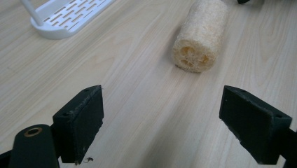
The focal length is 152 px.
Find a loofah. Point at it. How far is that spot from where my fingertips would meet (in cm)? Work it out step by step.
Where the fingertips would meet: pixel (162, 92), depth ≈ 11.2 cm
Loofah: pixel (200, 34), depth ≈ 14.8 cm
Ahead = object depth - fingertip depth = 14.8 - 11.2 = 3.6 cm
Right of the fingertips ≈ 4.0 cm
Down from the fingertips ≈ -5.5 cm
Total distance = sqrt(ahead^2 + right^2 + down^2) = sqrt(3.6^2 + 4.0^2 + (-5.5)^2) = 7.7 cm
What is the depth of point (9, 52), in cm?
19.3
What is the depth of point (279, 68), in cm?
18.8
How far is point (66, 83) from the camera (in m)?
0.17
